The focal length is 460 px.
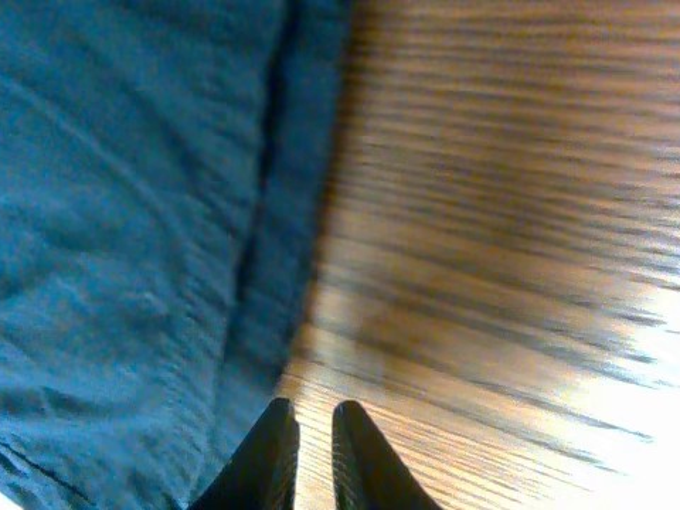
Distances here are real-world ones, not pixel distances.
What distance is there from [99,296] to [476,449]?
0.100 metres

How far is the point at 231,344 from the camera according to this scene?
110 mm

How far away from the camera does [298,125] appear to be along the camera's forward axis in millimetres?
84

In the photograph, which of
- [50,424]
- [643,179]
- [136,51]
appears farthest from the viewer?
[50,424]

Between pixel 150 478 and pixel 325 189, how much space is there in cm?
11.9

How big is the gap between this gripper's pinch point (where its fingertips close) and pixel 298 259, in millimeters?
34

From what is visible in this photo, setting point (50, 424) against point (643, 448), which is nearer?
point (643, 448)

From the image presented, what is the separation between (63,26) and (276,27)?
0.051 metres

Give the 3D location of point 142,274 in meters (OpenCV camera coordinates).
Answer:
(-0.049, 0.005, 0.111)

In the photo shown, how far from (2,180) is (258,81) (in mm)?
87

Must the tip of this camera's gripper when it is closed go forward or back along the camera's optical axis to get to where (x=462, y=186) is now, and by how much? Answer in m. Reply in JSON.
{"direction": "back", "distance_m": 0.018}

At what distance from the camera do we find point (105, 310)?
121 mm

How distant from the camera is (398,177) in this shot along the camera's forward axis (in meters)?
0.081

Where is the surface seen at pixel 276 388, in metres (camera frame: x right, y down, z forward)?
(-0.016, 0.033, 0.112)

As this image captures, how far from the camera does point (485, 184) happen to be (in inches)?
2.97

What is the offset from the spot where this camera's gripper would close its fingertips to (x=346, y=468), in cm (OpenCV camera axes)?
(0.7, 0.0, -2.0)

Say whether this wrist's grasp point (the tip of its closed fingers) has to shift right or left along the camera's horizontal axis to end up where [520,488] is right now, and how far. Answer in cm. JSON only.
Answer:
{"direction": "right", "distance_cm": 4.2}

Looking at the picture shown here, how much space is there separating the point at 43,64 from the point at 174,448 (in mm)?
107

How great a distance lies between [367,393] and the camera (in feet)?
0.333

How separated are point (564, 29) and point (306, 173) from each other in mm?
46

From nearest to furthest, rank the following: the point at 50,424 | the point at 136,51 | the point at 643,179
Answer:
the point at 643,179 < the point at 136,51 < the point at 50,424

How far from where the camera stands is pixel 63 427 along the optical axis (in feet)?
0.507

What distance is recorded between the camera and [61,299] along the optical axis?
127mm

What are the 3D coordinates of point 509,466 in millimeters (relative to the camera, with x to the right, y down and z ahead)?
(34, 42, 94)

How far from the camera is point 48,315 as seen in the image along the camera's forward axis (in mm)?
132

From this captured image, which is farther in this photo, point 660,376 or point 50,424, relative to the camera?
point 50,424

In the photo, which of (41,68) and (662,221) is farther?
(41,68)
